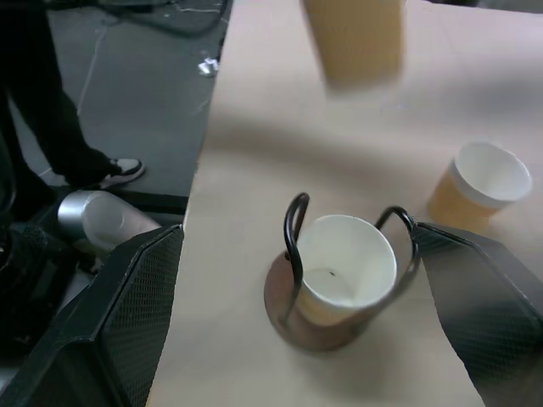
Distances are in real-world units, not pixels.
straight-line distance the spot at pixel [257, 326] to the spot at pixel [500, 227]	29 centimetres.
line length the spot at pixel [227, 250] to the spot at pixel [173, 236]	25 centimetres.
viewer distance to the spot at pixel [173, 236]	9 centimetres.
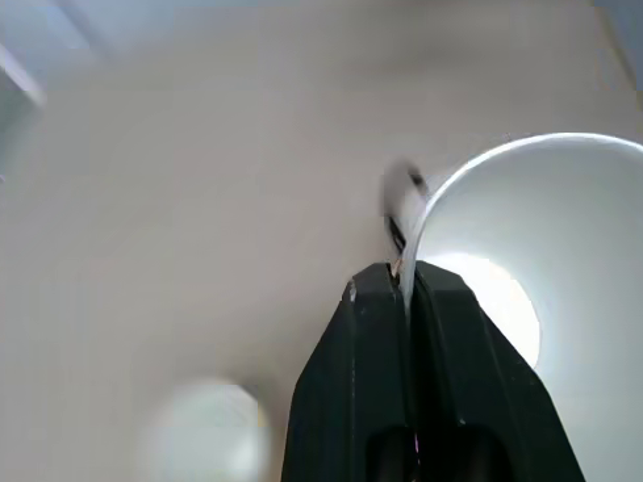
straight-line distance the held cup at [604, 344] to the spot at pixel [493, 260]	3 centimetres.
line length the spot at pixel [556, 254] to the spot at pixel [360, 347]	8 centimetres.
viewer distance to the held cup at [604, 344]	12 centimetres.
